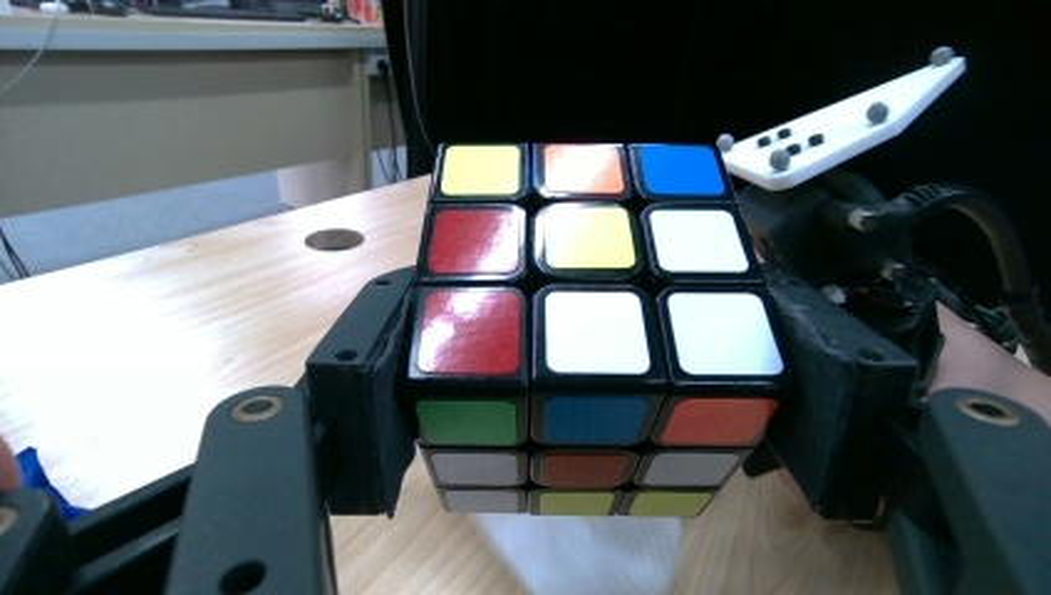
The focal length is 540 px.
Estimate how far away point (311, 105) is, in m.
1.719
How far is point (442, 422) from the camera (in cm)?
8.3
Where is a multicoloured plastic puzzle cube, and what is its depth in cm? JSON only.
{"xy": [596, 363], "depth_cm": 8.0}
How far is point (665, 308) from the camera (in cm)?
8.7
